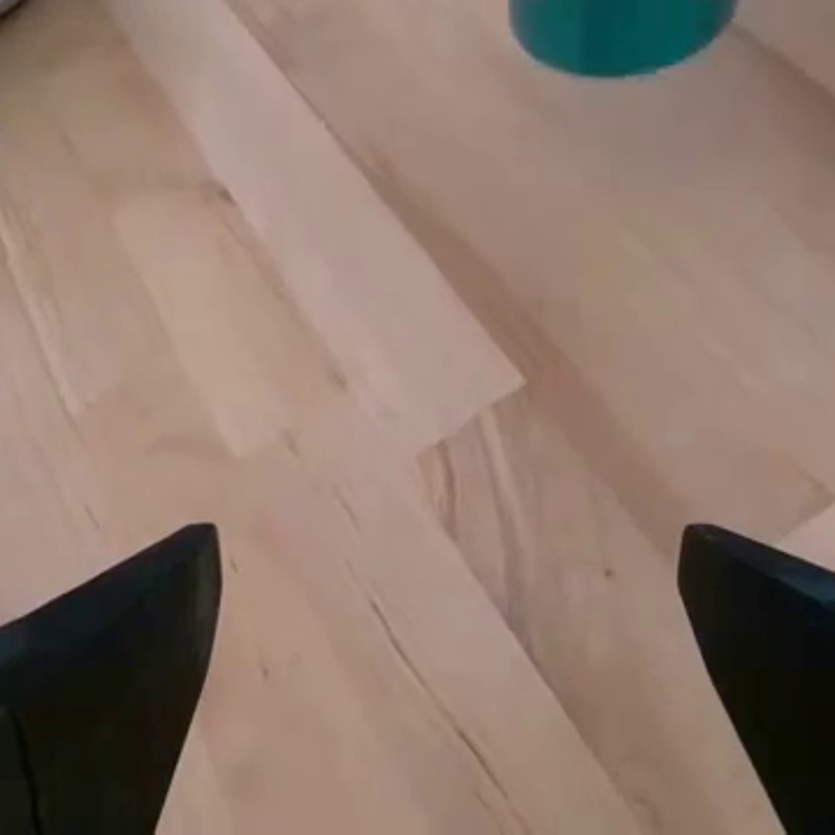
How much should the claw move across and up or down to aim at the teal can in inches? About 1.7 inches to the right and 3.1 inches up.
How deep is the teal can relative to the fingertips, in the gripper's pointing direction in inches? About 4.3 inches along the axis.
